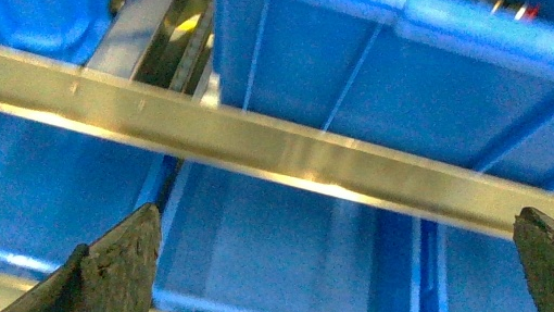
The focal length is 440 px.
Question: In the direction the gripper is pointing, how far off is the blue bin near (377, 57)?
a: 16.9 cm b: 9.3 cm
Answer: a

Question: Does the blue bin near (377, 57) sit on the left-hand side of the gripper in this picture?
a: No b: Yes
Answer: a

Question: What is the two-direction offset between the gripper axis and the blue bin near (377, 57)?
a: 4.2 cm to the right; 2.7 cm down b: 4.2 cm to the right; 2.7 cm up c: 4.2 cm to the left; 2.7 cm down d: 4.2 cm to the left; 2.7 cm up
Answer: a

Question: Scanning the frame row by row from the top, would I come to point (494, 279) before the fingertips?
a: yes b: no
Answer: b

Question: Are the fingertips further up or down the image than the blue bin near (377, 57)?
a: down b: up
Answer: a

